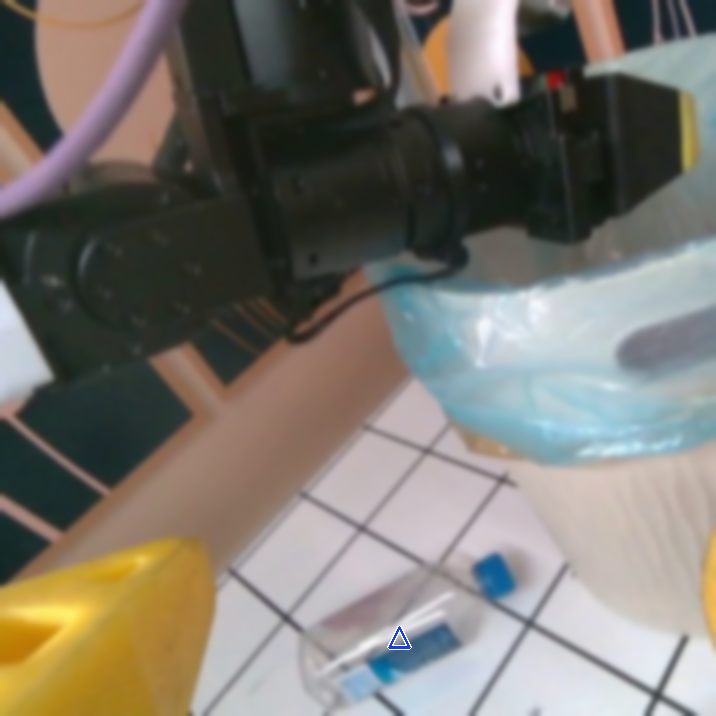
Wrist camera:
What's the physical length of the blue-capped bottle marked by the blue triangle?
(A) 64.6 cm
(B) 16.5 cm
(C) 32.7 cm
B

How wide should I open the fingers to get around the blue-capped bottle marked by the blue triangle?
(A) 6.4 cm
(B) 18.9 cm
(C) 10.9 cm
A

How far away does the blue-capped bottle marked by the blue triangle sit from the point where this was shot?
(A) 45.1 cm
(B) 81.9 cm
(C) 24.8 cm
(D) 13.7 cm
A

